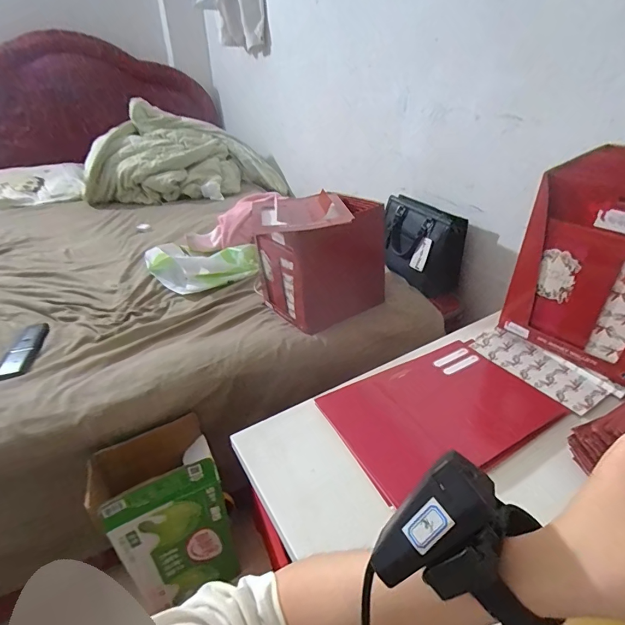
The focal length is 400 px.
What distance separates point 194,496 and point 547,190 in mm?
696

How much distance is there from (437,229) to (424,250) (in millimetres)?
60

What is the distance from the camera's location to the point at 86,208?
64.28 inches

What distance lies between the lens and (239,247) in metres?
1.181

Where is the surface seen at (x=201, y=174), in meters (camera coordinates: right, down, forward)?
(-0.460, -0.573, 1.658)

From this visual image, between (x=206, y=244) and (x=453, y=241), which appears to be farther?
(x=206, y=244)

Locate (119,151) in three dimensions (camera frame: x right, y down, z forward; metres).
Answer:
(-0.813, -0.681, 1.683)

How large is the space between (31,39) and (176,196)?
1.002m

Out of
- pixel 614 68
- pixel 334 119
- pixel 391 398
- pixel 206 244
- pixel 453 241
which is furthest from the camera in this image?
pixel 334 119

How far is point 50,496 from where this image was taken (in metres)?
0.674

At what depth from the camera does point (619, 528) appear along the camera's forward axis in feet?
0.531

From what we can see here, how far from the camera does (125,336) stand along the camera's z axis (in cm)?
89.0

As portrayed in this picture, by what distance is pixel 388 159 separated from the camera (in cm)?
125.3

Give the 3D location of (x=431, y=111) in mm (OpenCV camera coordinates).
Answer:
(308, -517, 1035)

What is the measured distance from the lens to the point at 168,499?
63.8cm

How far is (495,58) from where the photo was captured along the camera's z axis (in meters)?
0.868

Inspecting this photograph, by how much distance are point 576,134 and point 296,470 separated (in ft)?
2.630

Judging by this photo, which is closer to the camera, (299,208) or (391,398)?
(391,398)

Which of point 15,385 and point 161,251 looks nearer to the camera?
point 15,385

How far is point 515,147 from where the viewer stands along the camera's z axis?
0.883 m

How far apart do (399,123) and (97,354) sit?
1.006 metres

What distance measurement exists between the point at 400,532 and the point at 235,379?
2.015 feet

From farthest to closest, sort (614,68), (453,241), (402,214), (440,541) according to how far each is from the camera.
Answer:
(402,214) → (453,241) → (614,68) → (440,541)
